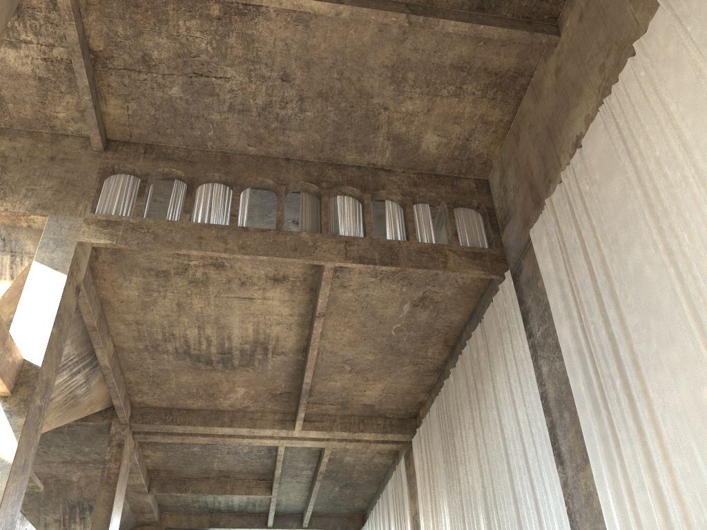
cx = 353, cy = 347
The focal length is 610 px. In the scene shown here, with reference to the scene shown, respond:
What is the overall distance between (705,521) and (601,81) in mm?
6316

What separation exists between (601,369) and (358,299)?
611 centimetres

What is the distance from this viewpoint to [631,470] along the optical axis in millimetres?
7360

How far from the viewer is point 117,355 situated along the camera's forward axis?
14.7 metres

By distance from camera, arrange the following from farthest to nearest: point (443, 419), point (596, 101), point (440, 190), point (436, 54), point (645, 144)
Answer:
point (443, 419) > point (440, 190) > point (436, 54) > point (596, 101) > point (645, 144)

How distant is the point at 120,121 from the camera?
38.7 ft

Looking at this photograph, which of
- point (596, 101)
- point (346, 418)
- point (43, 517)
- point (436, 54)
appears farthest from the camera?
point (43, 517)

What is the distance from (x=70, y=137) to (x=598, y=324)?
1041cm

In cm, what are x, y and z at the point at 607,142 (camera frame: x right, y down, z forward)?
(350, -281, 835)

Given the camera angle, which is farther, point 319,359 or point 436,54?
point 319,359

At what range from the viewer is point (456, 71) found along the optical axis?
1117 cm

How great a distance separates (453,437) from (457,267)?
173 inches

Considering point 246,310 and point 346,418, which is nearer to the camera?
point 246,310

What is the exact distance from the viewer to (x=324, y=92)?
11426 millimetres

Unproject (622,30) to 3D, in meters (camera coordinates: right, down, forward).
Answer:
(3.75, -4.41, 8.46)

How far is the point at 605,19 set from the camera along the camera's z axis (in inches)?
351

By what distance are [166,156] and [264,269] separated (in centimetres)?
295

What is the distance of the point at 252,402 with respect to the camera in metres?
16.9

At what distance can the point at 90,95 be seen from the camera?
10889 mm

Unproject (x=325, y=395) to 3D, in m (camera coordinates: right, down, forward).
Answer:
(-0.77, 1.35, 16.76)

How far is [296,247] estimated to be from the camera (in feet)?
37.2

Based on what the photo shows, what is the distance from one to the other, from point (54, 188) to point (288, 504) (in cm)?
1614

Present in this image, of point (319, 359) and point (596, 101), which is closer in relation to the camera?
point (596, 101)
